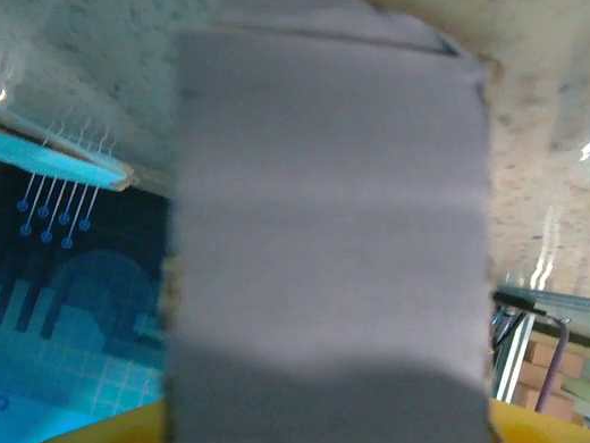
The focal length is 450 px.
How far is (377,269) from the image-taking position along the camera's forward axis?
0.047 meters

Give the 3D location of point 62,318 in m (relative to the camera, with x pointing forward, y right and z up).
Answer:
(0.789, -0.406, -0.170)

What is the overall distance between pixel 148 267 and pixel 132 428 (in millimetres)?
768

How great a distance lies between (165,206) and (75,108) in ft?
2.153

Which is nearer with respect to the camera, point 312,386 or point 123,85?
point 312,386

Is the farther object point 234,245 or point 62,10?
point 62,10

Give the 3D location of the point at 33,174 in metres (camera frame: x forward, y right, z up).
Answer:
(0.802, -0.460, 0.082)

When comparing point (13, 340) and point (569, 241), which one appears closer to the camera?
point (569, 241)

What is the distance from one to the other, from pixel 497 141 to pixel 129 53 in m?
0.070

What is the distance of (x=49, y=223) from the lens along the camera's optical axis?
798mm

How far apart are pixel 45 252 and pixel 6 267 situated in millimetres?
71

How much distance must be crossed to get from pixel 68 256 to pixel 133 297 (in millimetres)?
133

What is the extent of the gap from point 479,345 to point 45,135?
14.10 inches

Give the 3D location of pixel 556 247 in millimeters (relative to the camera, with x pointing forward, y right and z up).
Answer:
(132, 81, -8)

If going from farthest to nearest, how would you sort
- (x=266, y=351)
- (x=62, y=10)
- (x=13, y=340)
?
1. (x=13, y=340)
2. (x=62, y=10)
3. (x=266, y=351)

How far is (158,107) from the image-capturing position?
0.411 feet

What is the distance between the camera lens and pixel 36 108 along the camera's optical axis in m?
0.206

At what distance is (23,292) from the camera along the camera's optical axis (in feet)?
2.586

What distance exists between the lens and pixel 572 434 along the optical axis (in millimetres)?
63

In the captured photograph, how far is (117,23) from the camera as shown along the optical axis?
75mm

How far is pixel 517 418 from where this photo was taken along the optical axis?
0.225 feet

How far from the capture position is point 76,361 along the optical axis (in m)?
0.785

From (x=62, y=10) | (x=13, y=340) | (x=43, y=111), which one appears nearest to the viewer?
(x=62, y=10)
